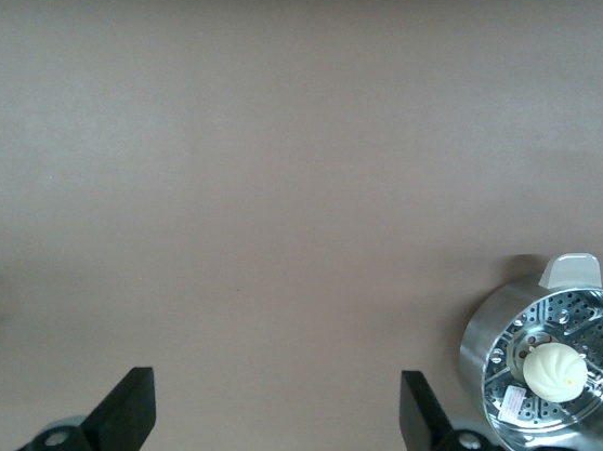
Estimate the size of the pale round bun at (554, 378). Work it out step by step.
Actual span ≈ 8.0 cm
Edges: (554, 342), (554, 402)
Apparent span = 402 - 342 = 60 px
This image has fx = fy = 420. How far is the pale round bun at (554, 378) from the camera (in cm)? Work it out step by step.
Depth = focal length · actual span / apparent span = 420 · 8.0 / 60 = 56.0 cm
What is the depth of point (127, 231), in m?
0.555
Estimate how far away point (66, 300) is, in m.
0.565
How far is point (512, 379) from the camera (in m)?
0.601
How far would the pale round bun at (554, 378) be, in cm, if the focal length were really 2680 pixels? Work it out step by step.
Depth = focal length · actual span / apparent span = 2680 · 8.0 / 60 = 357.3 cm
